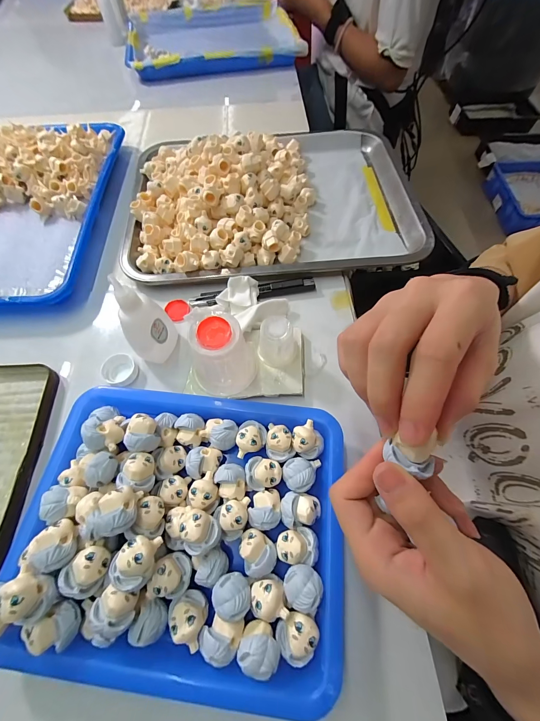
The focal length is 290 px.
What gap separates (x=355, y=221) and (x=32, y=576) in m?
0.43

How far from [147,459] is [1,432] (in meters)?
0.15

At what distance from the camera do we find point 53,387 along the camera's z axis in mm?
273

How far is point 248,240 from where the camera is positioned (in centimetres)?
31.7

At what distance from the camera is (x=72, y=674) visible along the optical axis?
0.17 meters

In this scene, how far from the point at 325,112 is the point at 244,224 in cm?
74.8

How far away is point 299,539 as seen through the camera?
0.20 meters

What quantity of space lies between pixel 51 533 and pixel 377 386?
212 millimetres

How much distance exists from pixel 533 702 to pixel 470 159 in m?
2.15

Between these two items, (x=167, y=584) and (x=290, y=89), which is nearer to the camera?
(x=167, y=584)

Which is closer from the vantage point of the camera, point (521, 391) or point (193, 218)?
point (521, 391)

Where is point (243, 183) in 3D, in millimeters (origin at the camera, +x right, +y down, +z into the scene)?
(-31, -200, 331)

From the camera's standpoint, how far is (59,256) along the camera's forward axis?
0.34m

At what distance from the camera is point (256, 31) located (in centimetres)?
65.1

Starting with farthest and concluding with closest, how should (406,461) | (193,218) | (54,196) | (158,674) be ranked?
(54,196), (193,218), (158,674), (406,461)

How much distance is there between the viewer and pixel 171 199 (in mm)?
351

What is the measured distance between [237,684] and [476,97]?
107.94 inches

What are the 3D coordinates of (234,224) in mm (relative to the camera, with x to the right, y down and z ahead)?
(-39, -148, 318)

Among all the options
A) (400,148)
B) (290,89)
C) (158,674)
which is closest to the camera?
(158,674)

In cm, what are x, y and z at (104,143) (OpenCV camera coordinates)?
(-23.1, -30.3, 40.9)

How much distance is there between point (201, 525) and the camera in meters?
0.19

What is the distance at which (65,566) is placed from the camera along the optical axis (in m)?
0.18
